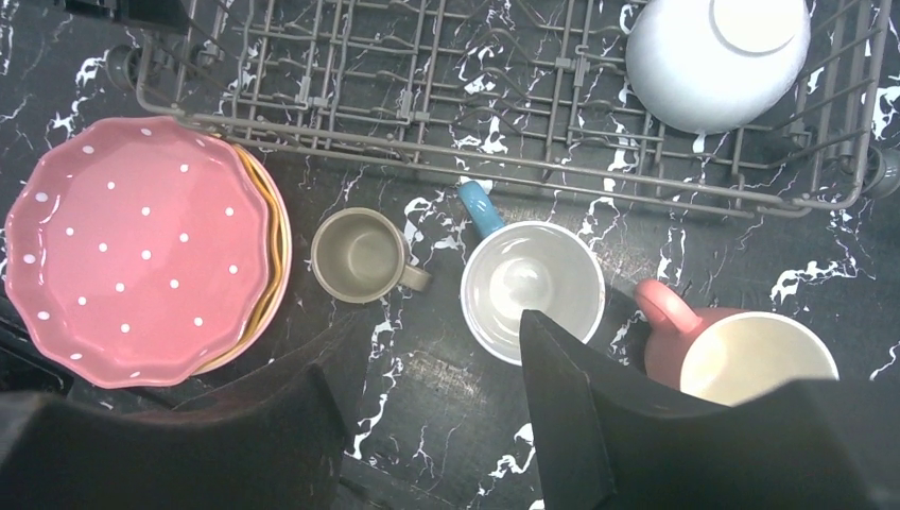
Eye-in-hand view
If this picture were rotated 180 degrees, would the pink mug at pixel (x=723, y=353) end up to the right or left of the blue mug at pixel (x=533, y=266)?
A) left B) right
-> A
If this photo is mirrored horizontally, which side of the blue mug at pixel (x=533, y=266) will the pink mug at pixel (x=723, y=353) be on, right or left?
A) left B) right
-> A
